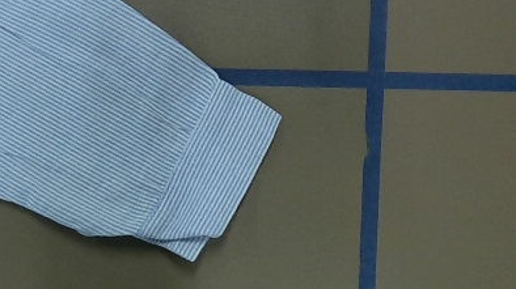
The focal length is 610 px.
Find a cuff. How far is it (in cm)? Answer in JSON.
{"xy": [231, 137], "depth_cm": 35.7}
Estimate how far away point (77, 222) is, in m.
0.355
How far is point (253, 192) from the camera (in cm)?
36.2
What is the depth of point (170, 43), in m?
0.355
